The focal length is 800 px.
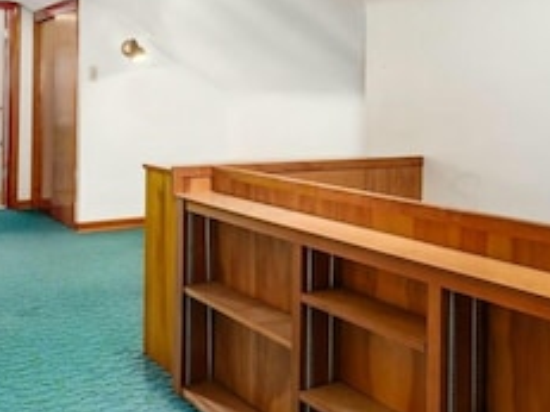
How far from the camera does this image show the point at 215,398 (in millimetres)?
3091

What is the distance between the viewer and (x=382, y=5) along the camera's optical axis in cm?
439

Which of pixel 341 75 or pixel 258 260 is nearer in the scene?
pixel 258 260

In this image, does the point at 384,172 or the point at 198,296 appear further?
the point at 384,172

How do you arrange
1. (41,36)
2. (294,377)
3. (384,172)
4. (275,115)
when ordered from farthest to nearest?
(41,36) > (275,115) > (384,172) > (294,377)

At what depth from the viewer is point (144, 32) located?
23.6 ft

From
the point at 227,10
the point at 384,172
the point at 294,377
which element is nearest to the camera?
the point at 294,377

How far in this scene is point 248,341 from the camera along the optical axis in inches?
121

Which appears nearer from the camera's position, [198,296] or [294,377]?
[294,377]

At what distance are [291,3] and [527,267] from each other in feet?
11.5

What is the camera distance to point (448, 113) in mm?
3997

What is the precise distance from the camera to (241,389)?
3123 millimetres

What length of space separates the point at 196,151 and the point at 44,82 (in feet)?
5.59

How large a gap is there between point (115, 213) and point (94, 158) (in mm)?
533

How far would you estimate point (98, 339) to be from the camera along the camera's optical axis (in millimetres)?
3998

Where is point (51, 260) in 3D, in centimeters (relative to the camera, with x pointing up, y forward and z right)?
(-39, 590, -159)

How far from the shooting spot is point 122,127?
288 inches

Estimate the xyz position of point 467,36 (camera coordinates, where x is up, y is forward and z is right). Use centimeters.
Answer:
(82, 384, 94)

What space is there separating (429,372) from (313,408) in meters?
0.61

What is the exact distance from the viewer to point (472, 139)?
387 centimetres

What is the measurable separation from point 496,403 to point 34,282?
388cm

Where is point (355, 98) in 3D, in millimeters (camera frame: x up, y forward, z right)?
(795, 5917, 608)

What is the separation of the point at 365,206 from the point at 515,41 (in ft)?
5.26
